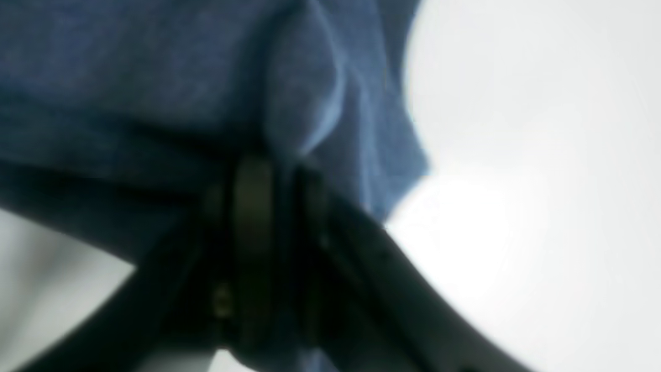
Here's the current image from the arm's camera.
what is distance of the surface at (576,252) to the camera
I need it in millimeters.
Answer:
228 millimeters
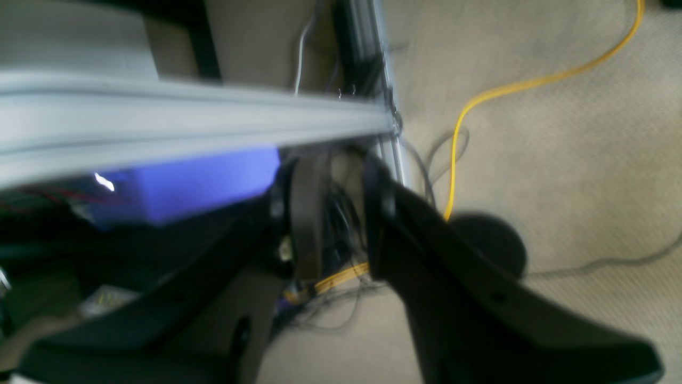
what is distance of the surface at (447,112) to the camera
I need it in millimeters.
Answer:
451 millimeters
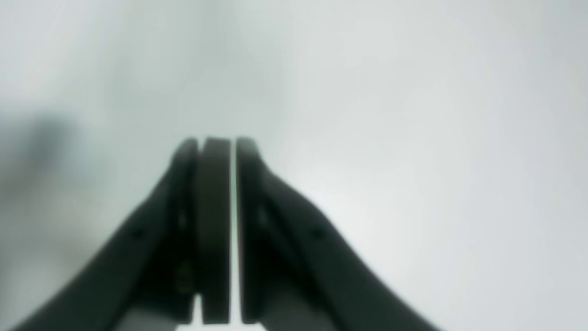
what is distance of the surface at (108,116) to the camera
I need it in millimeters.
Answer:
189 millimeters
